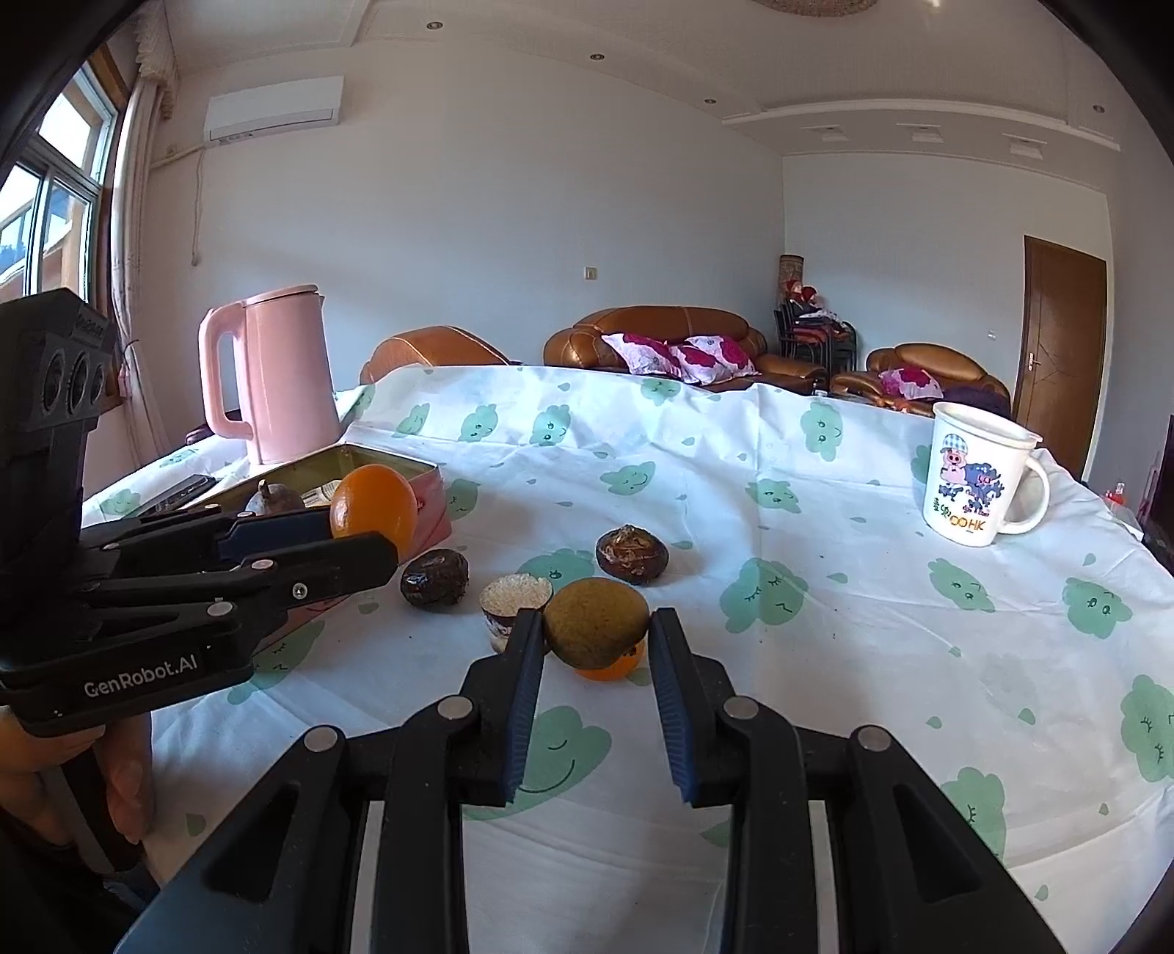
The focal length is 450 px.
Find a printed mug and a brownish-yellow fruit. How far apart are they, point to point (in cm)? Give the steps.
Printed mug: pixel (960, 492), depth ≈ 26.0 cm
Brownish-yellow fruit: pixel (596, 617), depth ≈ 11.3 cm
Offset in the image plane ≈ 28.2 cm
Depth offset = 26.0 - 11.3 = 14.7 cm
Total distance = √(offset in the image plane² + depth offset²) = √(28.2² + 14.7²) = 31.8 cm
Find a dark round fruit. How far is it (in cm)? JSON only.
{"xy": [434, 581], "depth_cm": 21.8}
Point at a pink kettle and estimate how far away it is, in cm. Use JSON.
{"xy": [279, 339], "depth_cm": 41.5}
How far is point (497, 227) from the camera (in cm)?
234.8
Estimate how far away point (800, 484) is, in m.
0.365
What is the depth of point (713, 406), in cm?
43.2
